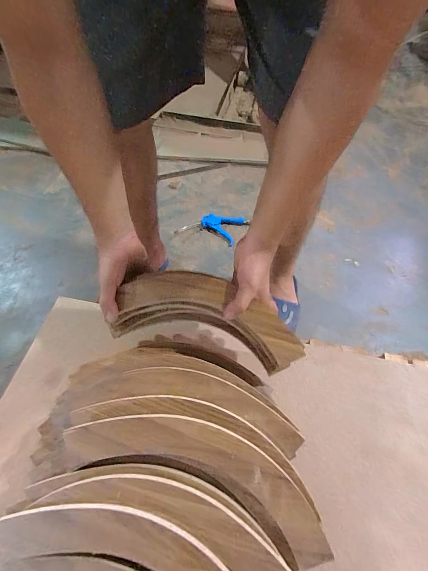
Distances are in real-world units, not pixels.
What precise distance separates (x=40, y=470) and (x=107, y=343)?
0.278m

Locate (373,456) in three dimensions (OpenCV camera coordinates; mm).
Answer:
(273, 294, 546)

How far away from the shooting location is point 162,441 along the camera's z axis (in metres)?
0.394

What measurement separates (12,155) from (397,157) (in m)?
1.561

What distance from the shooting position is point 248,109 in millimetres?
1485

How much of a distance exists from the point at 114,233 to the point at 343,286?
0.726 metres

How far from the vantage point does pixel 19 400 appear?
1.880 feet

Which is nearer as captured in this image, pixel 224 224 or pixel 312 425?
pixel 312 425

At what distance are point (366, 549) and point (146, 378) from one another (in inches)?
16.36

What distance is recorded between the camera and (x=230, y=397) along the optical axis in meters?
0.438

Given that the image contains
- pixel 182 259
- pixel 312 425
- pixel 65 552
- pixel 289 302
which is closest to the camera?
pixel 65 552

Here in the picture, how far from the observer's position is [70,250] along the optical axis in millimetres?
964

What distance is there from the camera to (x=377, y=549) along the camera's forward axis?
473 mm

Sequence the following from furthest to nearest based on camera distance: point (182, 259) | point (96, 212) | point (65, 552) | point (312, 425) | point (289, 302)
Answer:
point (182, 259), point (289, 302), point (312, 425), point (96, 212), point (65, 552)

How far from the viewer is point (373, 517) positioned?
0.495 m

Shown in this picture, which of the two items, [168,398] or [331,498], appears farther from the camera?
[331,498]

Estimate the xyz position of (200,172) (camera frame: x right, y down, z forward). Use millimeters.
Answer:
(-50, -412, 1163)

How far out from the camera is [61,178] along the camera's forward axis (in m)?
1.154

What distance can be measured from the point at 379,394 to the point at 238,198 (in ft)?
2.510

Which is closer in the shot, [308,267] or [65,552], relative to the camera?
[65,552]

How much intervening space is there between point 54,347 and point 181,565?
44.7 centimetres

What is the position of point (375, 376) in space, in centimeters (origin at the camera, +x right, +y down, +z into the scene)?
(32.9, 18.5, 64.4)

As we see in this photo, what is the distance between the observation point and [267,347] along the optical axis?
19.69 inches
